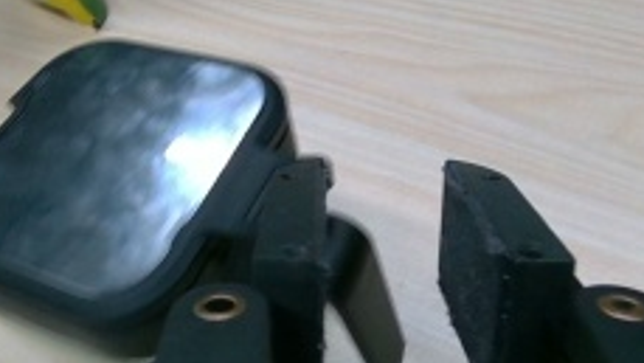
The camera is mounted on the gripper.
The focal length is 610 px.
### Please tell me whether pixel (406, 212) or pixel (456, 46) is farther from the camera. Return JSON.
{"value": "pixel (456, 46)"}

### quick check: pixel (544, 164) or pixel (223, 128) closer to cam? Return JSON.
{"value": "pixel (223, 128)"}

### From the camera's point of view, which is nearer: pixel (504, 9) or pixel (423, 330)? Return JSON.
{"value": "pixel (423, 330)"}

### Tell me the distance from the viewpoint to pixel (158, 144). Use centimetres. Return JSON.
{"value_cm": 13.7}

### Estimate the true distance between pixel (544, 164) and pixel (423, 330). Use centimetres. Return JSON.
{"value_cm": 8.3}

